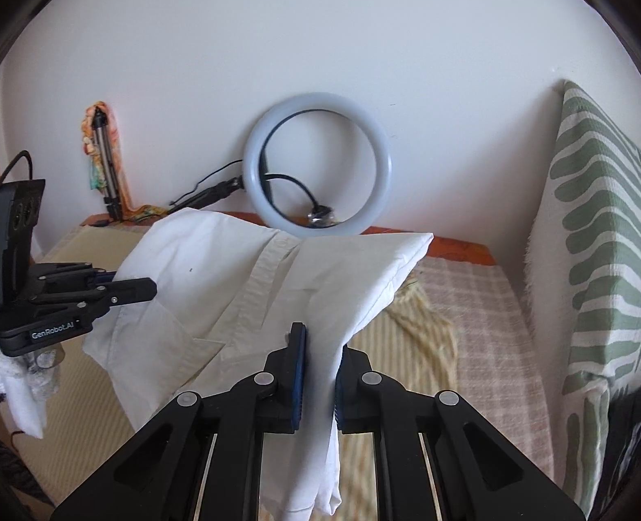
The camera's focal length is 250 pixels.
- Tell me which of point (x=251, y=160) and point (x=120, y=184) sits nearer to the lens.
- Point (x=251, y=160)
- Which is closer: point (x=429, y=411), point (x=311, y=147)?
- Point (x=429, y=411)
- Along the viewing direction, how far away is point (x=463, y=342)?
- Roughly 26.4 cm
